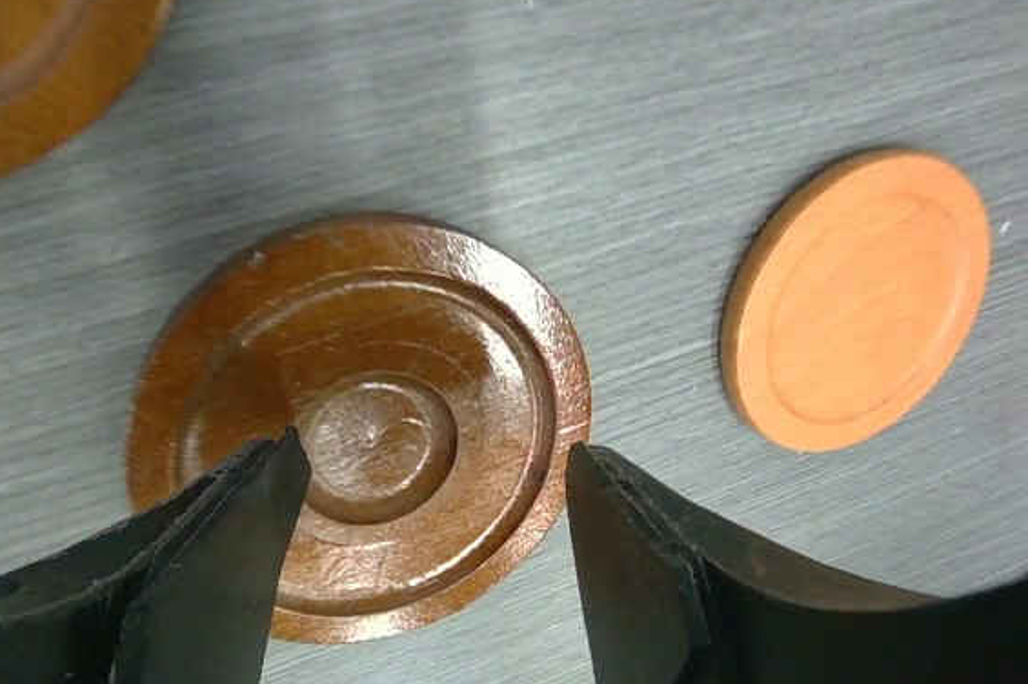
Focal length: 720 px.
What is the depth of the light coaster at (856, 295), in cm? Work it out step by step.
Actual size ≈ 8.8 cm
Edge pixels: (760, 434), (947, 163)
Size in the image = √((947 − 760)² + (434 − 163)²) = 329 px
Depth = focal length × actual size / size in the image = 720 × 8.8 / 329 = 19.3 cm
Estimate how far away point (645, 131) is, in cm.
16.6
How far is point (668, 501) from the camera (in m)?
0.105
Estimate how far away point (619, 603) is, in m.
0.109
